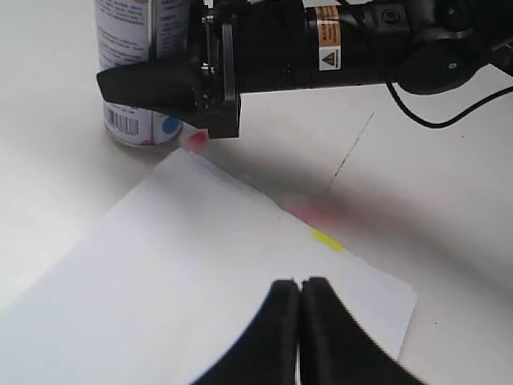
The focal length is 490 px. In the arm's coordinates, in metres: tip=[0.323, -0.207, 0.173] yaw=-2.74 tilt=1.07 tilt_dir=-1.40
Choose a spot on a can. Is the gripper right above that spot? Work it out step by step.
Can: pixel (141, 20)
Spot straight below the gripper: below the image
Gap right in the image ≈ -0.068 m
Gap up in the image ≈ 0.240 m
Image right, in the arm's axes = (cos(yaw), sin(yaw)) = (cos(-2.74), sin(-2.74)) = (-0.920, -0.391)
Image up, in the arm's axes = (-sin(yaw), cos(yaw)) = (0.391, -0.920)
Move = gap right × image right + gap up × image up = -0.068 × (-0.920, -0.391) + 0.240 × (0.391, -0.920) = (0.156, -0.194) m
Target = tip + move = (0.323, -0.207) + (0.156, -0.194) = (0.479, -0.401) m
Length of the move = √(0.156² + (-0.194)²) = 0.249 m
Lined up (within 0.02 m)? 0.249 ≥ 0.02, so no
